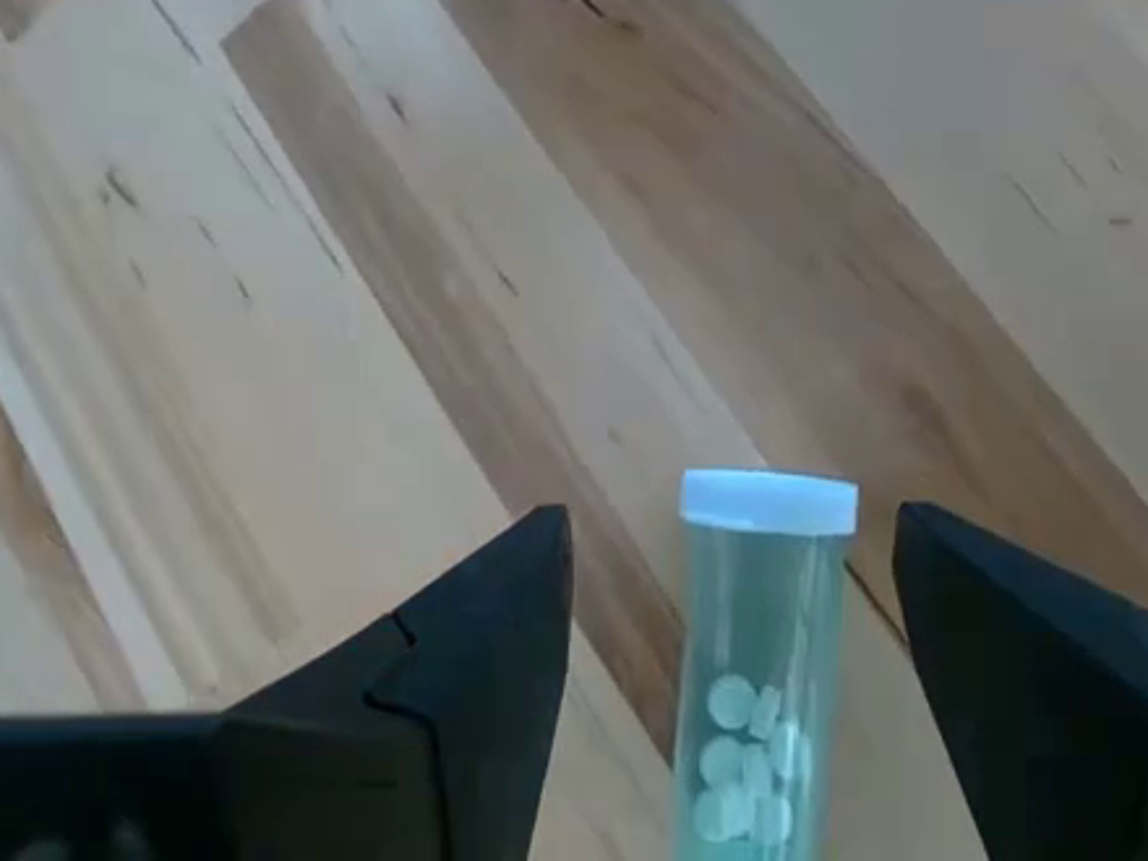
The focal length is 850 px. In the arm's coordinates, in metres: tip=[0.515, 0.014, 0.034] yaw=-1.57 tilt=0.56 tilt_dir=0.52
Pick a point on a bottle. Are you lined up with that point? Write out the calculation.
Bottle: pixel (765, 661)
Where the gripper would land: (771, 532)
Offset right in the image ≈ -0.004 m
Offset up in the image ≈ -0.021 m
Image right, in the arm's axes = (cos(yaw), sin(yaw)) = (cos(-1.57), sin(-1.57)) = (0.001, -1.000)
Image up, in the arm's axes = (-sin(yaw), cos(yaw)) = (1.000, 0.001)
Move = offset right * image right + offset up * image up = -0.004 * (0.001, -1.000) + (-0.021) * (1.000, 0.001) = (-0.021, 0.004) m
New position = tip + move = (0.515, 0.014) + (-0.021, 0.004) = (0.494, 0.018) m
Distance to move = sqrt((-0.021)^2 + 0.004^2) = 0.021 m
Lined up (within 0.02 m)? 0.021 >= 0.02, so no
